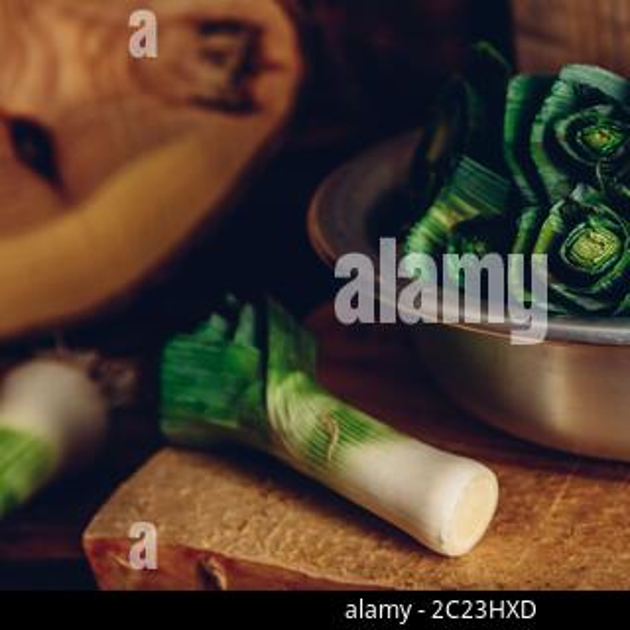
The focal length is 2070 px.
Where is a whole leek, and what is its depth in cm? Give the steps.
Location: (314, 428)
Endpoints: (172, 341), (487, 526)
Size in the image = √((487 − 172)² + (526 − 341)²) = 365 px
Real size ≈ 15.0 cm
Distance from the camera = focal length × real size / size in the image = 2070 × 15.0 / 365 = 85.1 cm
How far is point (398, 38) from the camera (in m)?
1.067
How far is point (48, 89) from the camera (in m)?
1.049
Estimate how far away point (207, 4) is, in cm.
102.6
